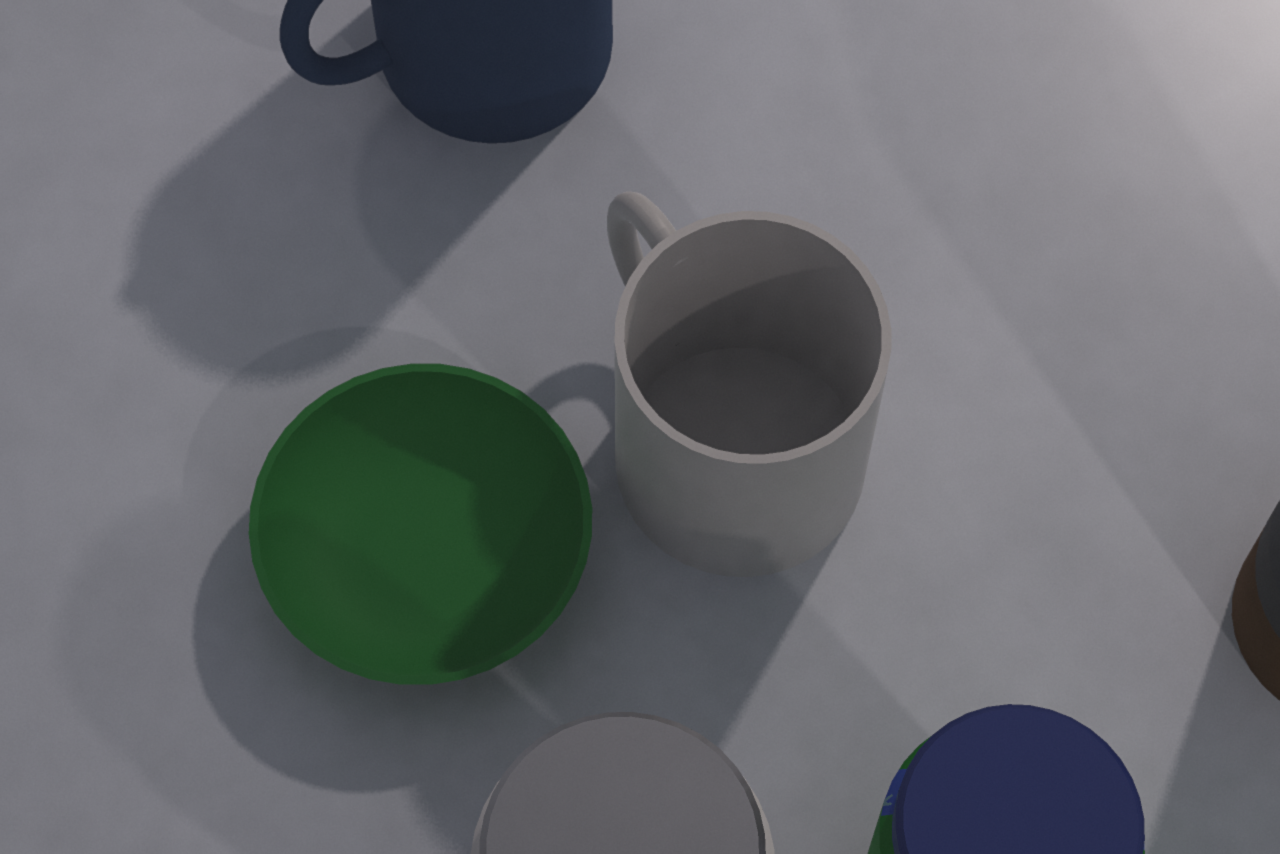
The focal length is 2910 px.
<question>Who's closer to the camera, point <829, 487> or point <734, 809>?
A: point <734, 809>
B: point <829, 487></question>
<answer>A</answer>
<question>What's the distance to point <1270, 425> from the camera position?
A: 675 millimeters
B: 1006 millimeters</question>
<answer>B</answer>
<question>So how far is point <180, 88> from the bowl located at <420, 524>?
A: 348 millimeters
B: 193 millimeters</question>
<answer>B</answer>
